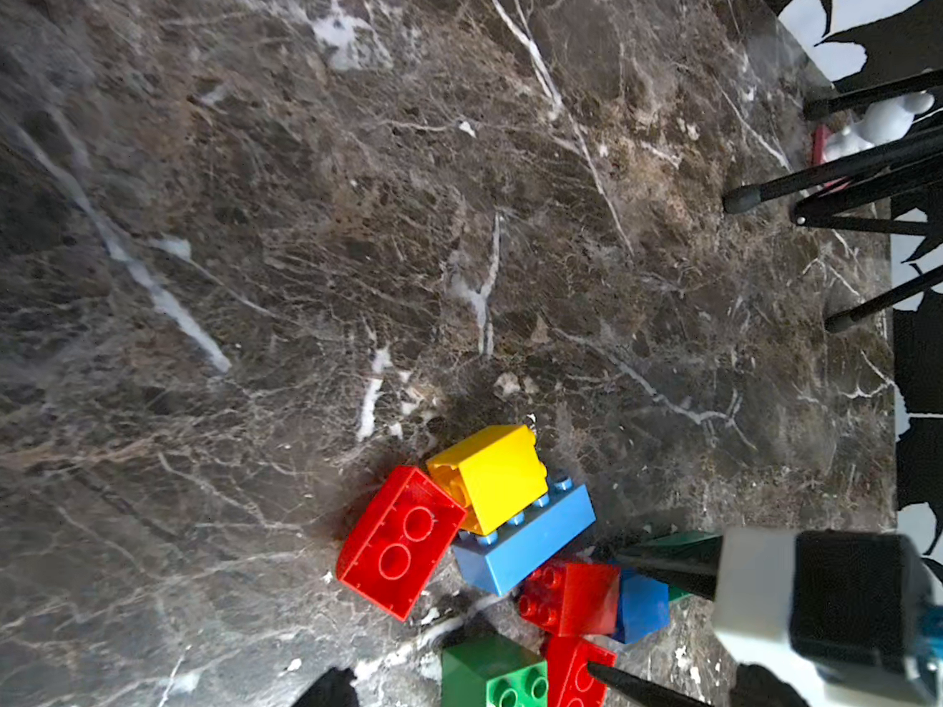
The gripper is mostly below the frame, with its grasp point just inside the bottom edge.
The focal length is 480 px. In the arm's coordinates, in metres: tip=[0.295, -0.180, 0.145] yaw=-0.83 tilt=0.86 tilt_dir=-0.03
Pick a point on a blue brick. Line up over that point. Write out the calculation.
Blue brick: pixel (640, 606)
Where the gripper would land: (356, 585)
Error right in the picture ≈ 0.149 m
Error up in the picture ≈ -0.029 m
Picture right, in the arm's axes = (cos(yaw), sin(yaw)) = (cos(-0.83), sin(-0.83)) = (0.675, -0.738)
Picture up, in the arm's axes = (-sin(yaw), cos(yaw)) = (0.738, 0.675)
Move = error right * picture right + error up * picture up = 0.149 * (0.675, -0.738) + (-0.029) * (0.738, 0.675) = (0.079, -0.130) m
Target = tip + move = (0.295, -0.180) + (0.079, -0.130) = (0.374, -0.310) m
Length of the move = sqrt(0.079^2 + (-0.130)^2) = 0.152 m
Lined up already (within 0.02 m)? 0.152 >= 0.02, so no
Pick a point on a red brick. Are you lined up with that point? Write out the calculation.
Red brick: pixel (569, 595)
Where the gripper would land: (356, 585)
Error right in the picture ≈ 0.098 m
Error up in the picture ≈ -0.016 m
Picture right, in the arm's axes = (cos(yaw), sin(yaw)) = (cos(-0.83), sin(-0.83)) = (0.675, -0.738)
Picture up, in the arm's axes = (-sin(yaw), cos(yaw)) = (0.738, 0.675)
Move = error right * picture right + error up * picture up = 0.098 * (0.675, -0.738) + (-0.016) * (0.738, 0.675) = (0.054, -0.083) m
Target = tip + move = (0.295, -0.180) + (0.054, -0.083) = (0.349, -0.263) m
Length of the move = sqrt(0.054^2 + (-0.083)^2) = 0.099 m
Lined up (within 0.02 m)? 0.099 >= 0.02, so no
